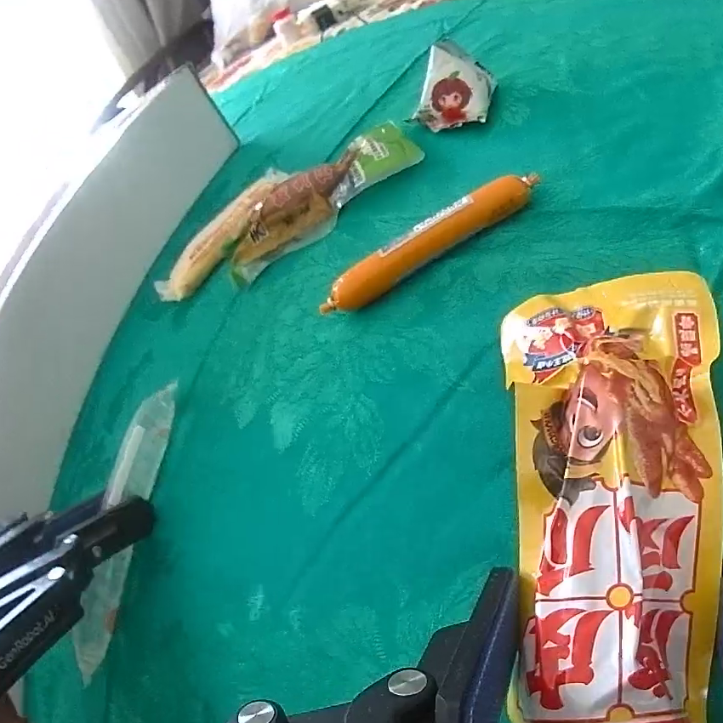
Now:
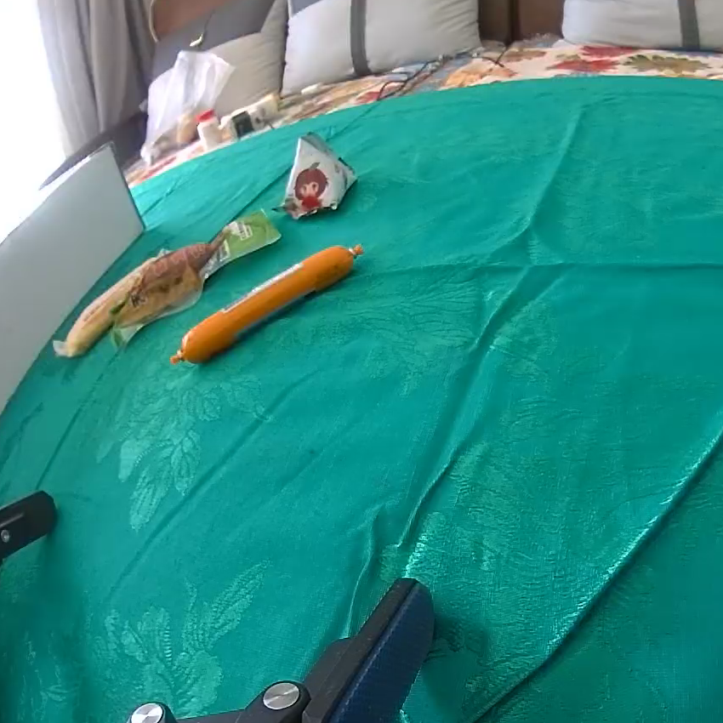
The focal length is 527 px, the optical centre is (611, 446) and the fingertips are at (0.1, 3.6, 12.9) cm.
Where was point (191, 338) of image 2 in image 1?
[345, 283]
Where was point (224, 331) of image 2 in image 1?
[385, 274]
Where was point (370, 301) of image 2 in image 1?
[560, 244]
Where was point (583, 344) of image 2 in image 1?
out of view
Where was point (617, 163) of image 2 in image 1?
out of view
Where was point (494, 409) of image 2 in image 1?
out of view
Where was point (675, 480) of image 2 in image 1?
out of view
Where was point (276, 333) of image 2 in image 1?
[449, 277]
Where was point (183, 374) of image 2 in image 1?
[334, 323]
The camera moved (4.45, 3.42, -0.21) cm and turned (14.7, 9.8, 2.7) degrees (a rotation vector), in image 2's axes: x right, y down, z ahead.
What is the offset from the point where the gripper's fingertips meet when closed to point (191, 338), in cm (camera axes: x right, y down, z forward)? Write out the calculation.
Same point in image 1: (345, 283)
Lens distortion: too large to triangulate
Depth by eye ~ 16.7 cm
Right of the camera ~ -17.8 cm
Down from the camera ~ -4.6 cm
Offset = (right, down, depth) - fingertips = (-17.8, -4.6, 16.7) - (0.1, 3.6, 12.9) = (-17.9, -8.2, 3.8) cm
Between the fingers? no
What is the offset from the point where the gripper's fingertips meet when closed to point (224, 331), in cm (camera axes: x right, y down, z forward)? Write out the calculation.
Same point in image 1: (385, 274)
Lens distortion: too large to triangulate
Depth by eye ~ 17.3 cm
Right of the camera ~ -16.2 cm
Down from the camera ~ -4.8 cm
Offset = (right, down, depth) - fingertips = (-16.2, -4.8, 17.3) - (0.1, 3.6, 12.9) = (-16.3, -8.4, 4.4) cm
Between the fingers? no
